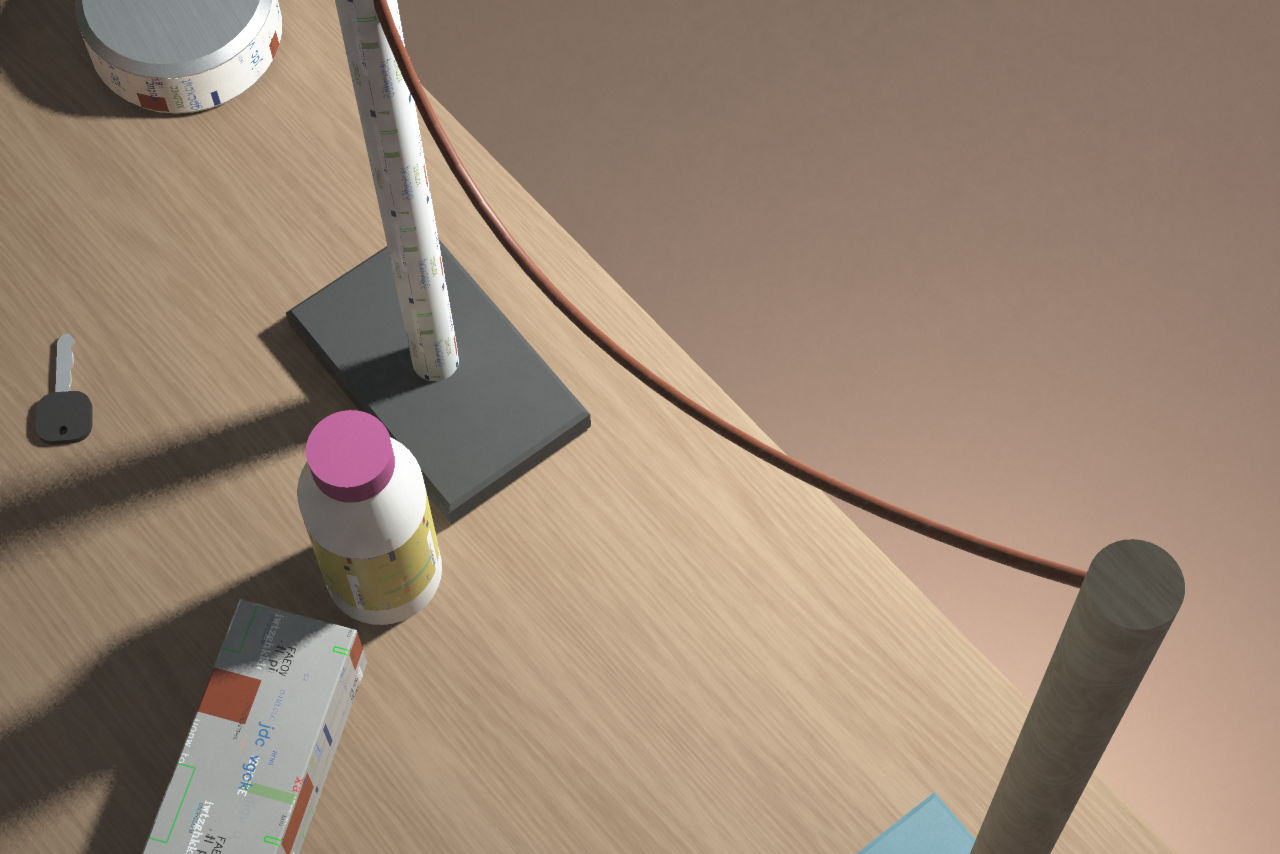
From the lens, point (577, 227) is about 171 centimeters away.
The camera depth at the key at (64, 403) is 95 centimeters.
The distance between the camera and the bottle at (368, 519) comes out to 83 centimeters.
